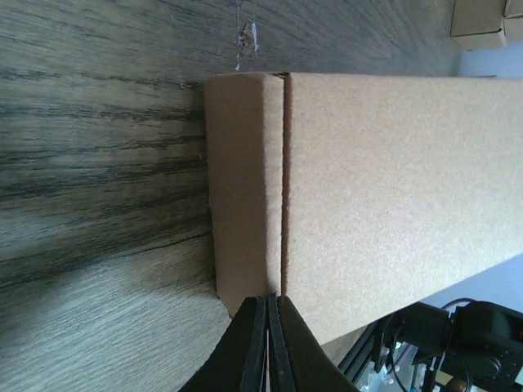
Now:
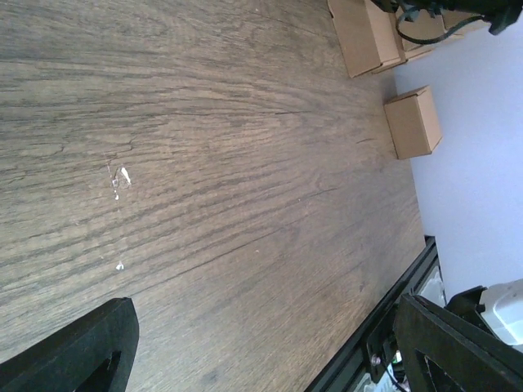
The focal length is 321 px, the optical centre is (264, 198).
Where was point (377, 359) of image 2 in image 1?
[387, 350]
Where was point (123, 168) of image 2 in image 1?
[253, 24]
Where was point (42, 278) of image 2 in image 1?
[114, 164]
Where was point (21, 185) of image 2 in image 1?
out of view
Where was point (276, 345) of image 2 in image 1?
hidden
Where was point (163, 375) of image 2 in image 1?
hidden
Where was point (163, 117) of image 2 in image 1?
out of view
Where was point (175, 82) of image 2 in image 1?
out of view
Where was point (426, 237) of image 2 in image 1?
hidden
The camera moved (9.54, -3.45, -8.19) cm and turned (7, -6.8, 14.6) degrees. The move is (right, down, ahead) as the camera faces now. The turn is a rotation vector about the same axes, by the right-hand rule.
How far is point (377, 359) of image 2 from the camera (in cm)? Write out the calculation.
Match in image 1: (387, 350)
Lens distortion: small
Without the rotation = (387, 350) rotated by (-7, 6.8, -14.6) degrees = (488, 366)
Parallax in x = 488 - 377 = 111 px
Pixels from centre = 488 - 264 = 224 px
Depth = (focal length · move right - pixels from centre · move ahead) / parallax = (321 · 9.54 - 224 · (-8.19)) / 111 = (3062.34 - (-1834.56)) / 111 = 4896.9 / 111 = 44.1 cm
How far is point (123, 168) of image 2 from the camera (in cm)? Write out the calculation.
Match in image 1: (253, 24)
Lens distortion: small
Without the rotation = (253, 24) rotated by (-7, 6.8, -14.6) degrees = (254, 75)
Parallax in x = 254 - 123 = 131 px
Pixels from centre = 254 - 264 = -10 px
Depth = (focal length · move right - pixels from centre · move ahead) / parallax = (321 · 9.54 - (-10) · (-8.19)) / 131 = (3062.34 - 81.9) / 131 = 2980.44 / 131 = 22.8 cm
